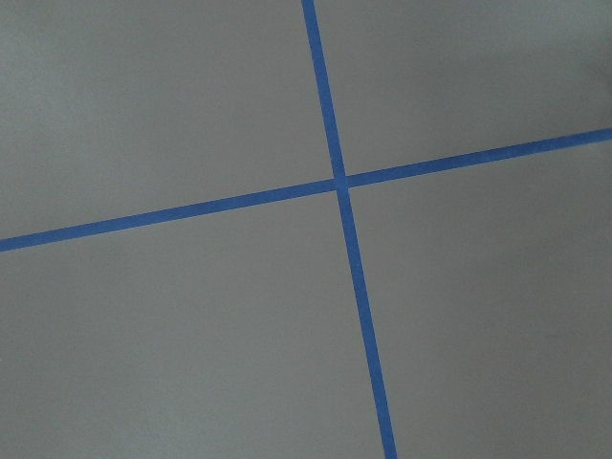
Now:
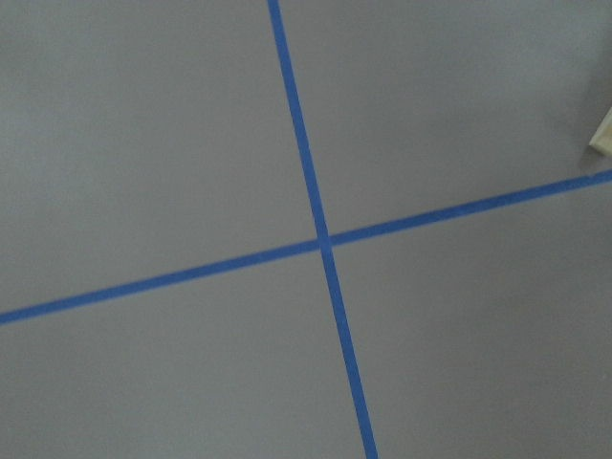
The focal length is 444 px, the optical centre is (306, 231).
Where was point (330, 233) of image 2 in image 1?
[347, 174]
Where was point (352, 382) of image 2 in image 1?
[363, 328]
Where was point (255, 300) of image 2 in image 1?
[266, 240]
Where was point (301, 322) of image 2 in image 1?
[313, 265]
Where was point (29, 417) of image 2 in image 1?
[25, 351]
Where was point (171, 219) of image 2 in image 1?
[180, 151]
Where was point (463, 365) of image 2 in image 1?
[478, 316]
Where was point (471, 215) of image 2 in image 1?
[497, 161]
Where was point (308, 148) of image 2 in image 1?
[329, 82]
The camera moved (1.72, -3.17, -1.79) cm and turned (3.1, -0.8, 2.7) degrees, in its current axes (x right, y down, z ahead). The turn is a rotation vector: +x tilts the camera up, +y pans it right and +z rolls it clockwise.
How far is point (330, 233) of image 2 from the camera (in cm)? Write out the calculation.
In image 1: (347, 174)
Lens distortion: small
With the camera's turn undone = (347, 174) rotated by (-3.1, 0.8, -2.7) degrees = (351, 196)
Parallax in y = 196 - 233 = -37 px
Pixels from centre = 196 - 231 = -35 px
Depth = (focal length * move down - pixels from centre * move ahead) / parallax = (444 * (-3.17) - (-35) * (-1.79)) / (-37) = (-1407.48 - 62.65) / (-37) = -1470.13 / (-37) = 39.7 cm
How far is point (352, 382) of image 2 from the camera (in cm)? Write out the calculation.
In image 1: (363, 328)
Lens distortion: small
With the camera's turn undone = (363, 328) rotated by (-3.1, 0.8, -2.7) degrees = (375, 351)
Parallax in y = 351 - 382 = -31 px
Pixels from centre = 351 - 231 = 120 px
Depth = (focal length * move down - pixels from centre * move ahead) / parallax = (444 * (-3.17) - 120 * (-1.79)) / (-31) = (-1407.48 - (-214.8)) / (-31) = -1192.68 / (-31) = 38.5 cm
